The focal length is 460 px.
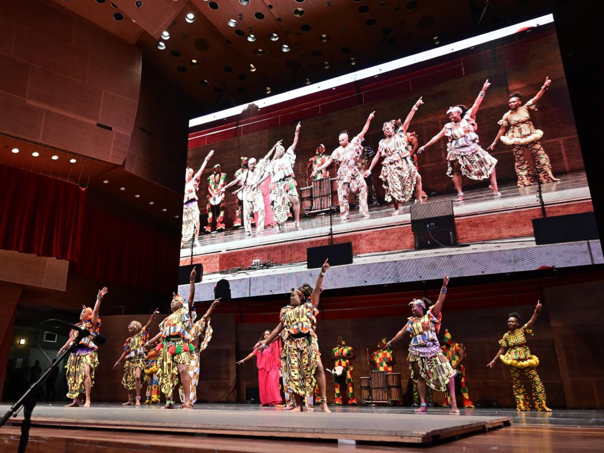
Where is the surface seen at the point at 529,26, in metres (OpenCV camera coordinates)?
(5.30, -4.68, 11.25)

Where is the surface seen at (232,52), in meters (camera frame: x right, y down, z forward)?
(-2.25, -5.61, 14.88)

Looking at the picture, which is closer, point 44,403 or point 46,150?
point 44,403

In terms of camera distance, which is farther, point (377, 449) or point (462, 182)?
point (462, 182)

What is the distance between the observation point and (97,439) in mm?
2495

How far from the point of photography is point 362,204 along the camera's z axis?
11774 mm

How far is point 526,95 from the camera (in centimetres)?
1085

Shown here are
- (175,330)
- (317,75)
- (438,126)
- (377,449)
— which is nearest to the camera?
(377,449)

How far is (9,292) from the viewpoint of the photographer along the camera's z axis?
12321mm

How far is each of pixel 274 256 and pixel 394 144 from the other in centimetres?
419

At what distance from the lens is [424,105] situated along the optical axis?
11948mm

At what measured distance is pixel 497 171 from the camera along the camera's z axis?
419 inches

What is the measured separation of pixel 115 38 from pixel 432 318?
1213cm

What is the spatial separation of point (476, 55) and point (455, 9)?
2.71m

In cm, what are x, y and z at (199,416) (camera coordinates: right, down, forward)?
(-89, 165, 399)

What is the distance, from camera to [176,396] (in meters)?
11.6

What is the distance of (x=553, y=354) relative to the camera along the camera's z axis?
9326mm

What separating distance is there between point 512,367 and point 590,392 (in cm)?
171

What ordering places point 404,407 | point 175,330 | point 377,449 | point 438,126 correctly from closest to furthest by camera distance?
1. point 377,449
2. point 175,330
3. point 404,407
4. point 438,126

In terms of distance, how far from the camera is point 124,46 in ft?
44.8

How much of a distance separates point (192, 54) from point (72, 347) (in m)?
14.3

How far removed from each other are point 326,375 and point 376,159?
5.48m

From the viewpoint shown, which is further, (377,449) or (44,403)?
(44,403)
